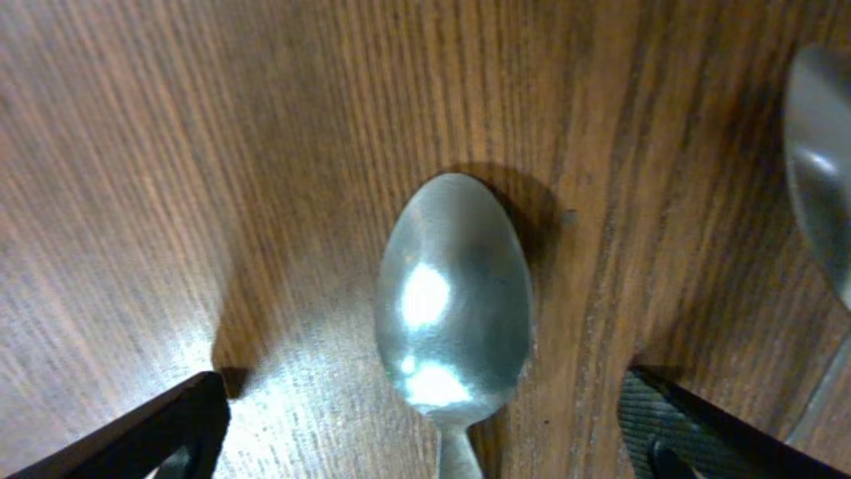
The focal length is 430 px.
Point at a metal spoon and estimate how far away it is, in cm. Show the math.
Position in the image: (454, 301)
Edge pixels: (376, 322), (530, 331)
Size in the image = √((530 − 376)² + (331 − 322)²) = 154 px
Actual size ≈ 2.8 cm
Depth = focal length × actual size / size in the image = 430 × 2.8 / 154 = 7.8 cm
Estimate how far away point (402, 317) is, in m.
0.07
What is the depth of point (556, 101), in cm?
7.0
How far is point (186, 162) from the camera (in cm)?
7.6
